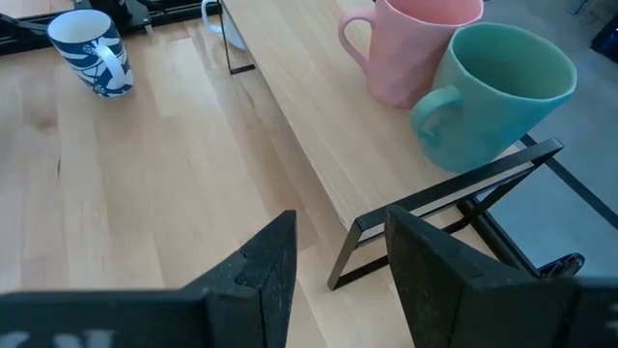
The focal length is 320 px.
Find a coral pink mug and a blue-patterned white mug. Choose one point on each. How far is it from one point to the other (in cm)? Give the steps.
Coral pink mug: at (415, 48), depth ≈ 25.5 cm
Blue-patterned white mug: at (92, 53), depth ≈ 42.9 cm
Gap across the image ≈ 38.9 cm
Depth gap = 42.9 − 25.5 = 17.4 cm
Straight-line distance = √(gap across the image² + depth gap²) = √(38.9² + 17.4²) = 42.6 cm
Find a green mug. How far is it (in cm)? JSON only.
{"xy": [492, 92], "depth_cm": 20.3}
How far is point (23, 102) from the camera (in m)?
0.490
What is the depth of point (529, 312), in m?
0.046
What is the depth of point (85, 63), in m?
0.439
